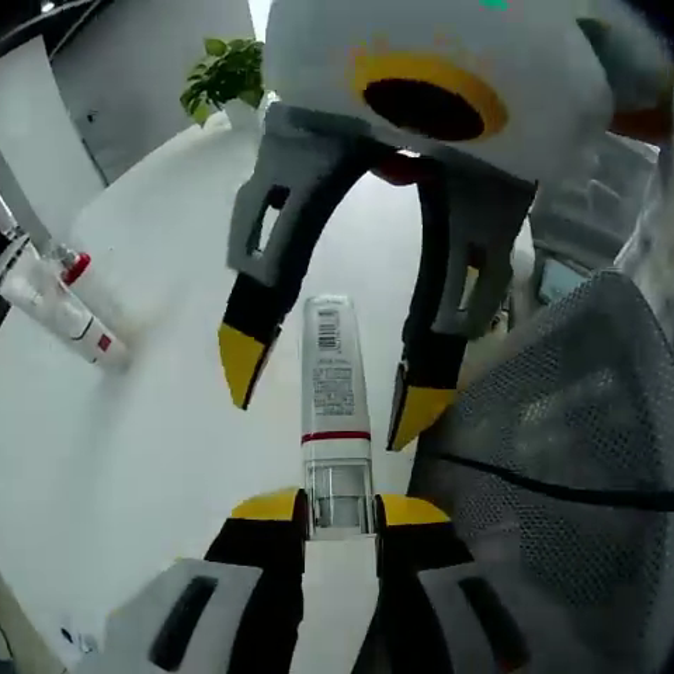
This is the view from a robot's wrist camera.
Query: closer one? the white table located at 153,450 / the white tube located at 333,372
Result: I'd say the white tube.
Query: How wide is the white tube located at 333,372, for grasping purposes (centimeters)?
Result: About 2.6 cm.
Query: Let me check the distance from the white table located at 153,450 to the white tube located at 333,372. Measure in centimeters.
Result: They're about 22.5 cm apart.
